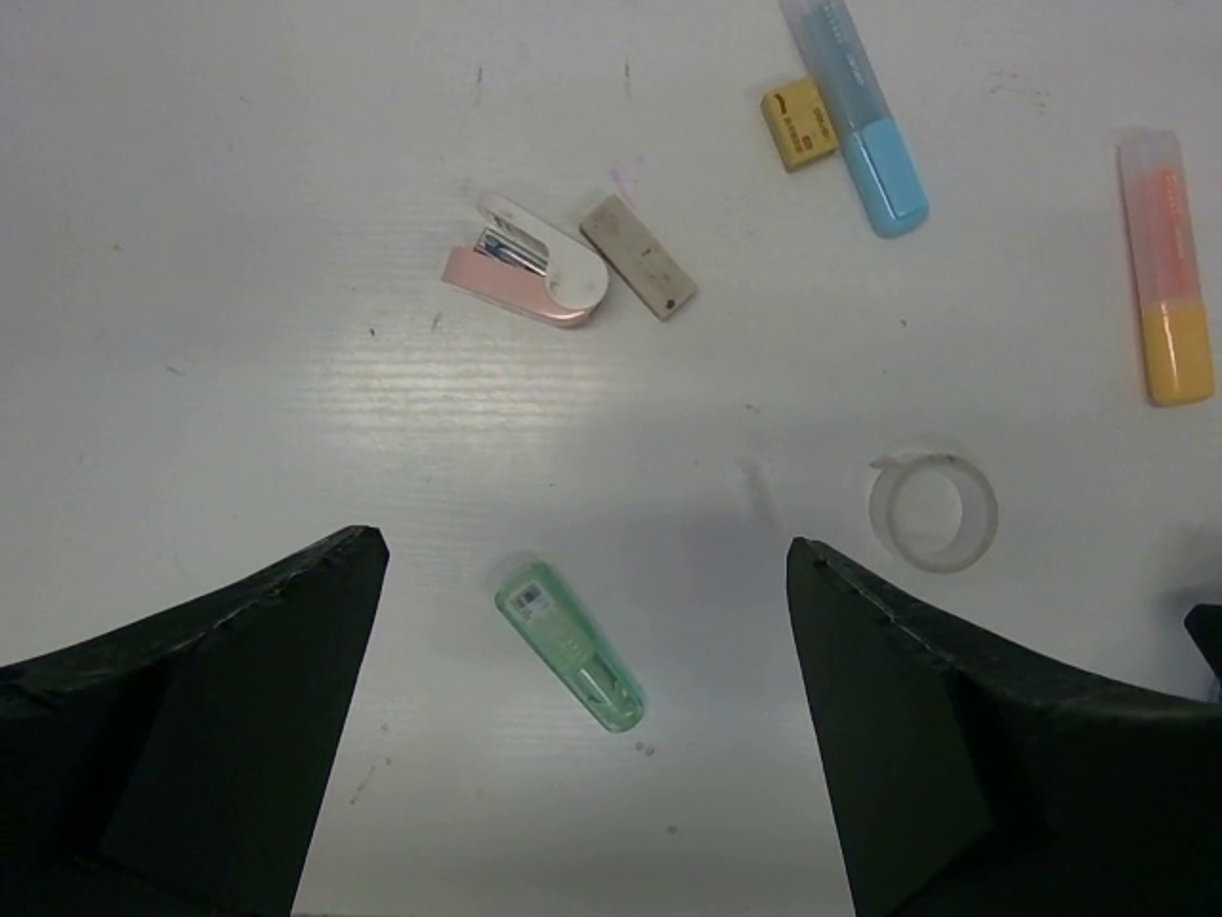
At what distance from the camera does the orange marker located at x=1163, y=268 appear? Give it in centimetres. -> Around 31.9 cm
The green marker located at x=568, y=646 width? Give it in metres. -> Around 0.025 m
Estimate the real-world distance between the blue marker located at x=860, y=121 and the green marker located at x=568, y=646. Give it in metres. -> Around 0.254 m
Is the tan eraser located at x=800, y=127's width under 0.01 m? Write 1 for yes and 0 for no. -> 0
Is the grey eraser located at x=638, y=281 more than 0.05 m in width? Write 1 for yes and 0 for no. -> 0
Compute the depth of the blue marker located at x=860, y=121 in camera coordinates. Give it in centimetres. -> Around 31.3 cm
